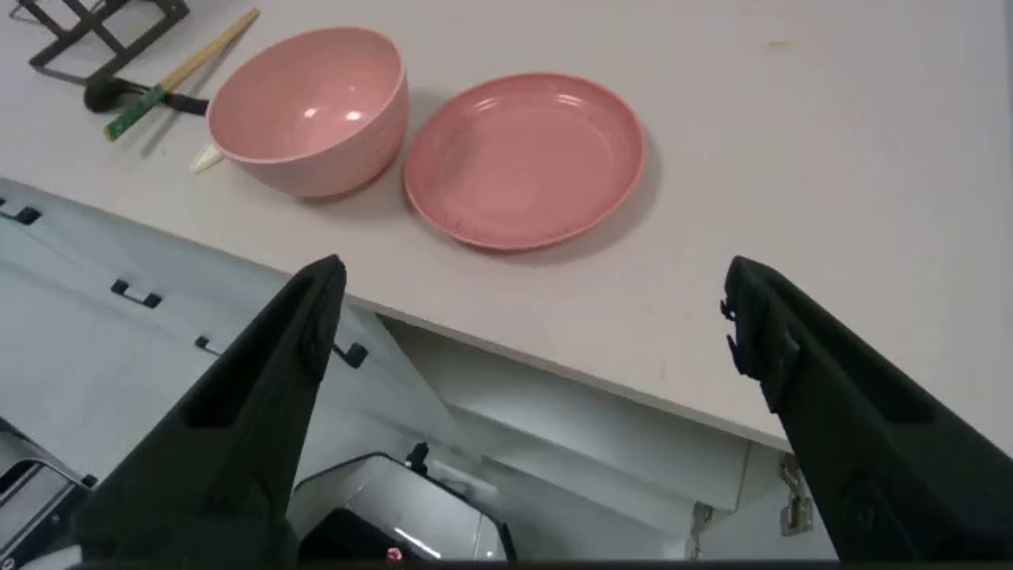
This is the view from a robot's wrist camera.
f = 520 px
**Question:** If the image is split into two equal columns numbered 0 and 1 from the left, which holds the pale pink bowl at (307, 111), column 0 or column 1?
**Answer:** Column 0

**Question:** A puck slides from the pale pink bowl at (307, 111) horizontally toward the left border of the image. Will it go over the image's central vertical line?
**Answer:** No

